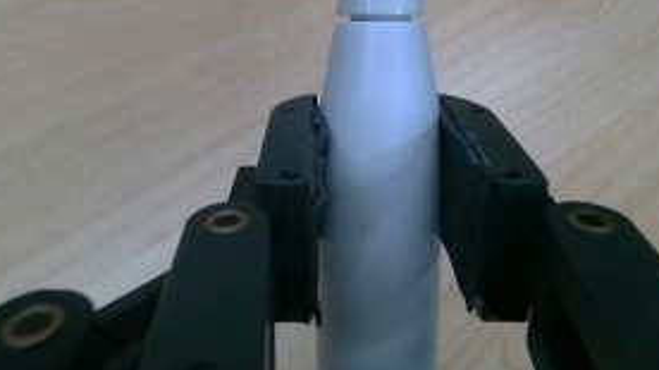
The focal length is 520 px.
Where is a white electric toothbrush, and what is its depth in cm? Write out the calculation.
Location: (380, 94)
Endpoints: (323, 108), (437, 111)
Size in the image = √((437 - 323)² + (111 - 108)²) = 114 px
Real size ≈ 2.1 cm
Distance from the camera = focal length × real size / size in the image = 520 × 2.1 / 114 = 9.6 cm
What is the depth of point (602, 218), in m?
0.071
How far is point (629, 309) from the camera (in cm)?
5.5
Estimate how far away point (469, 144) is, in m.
0.087
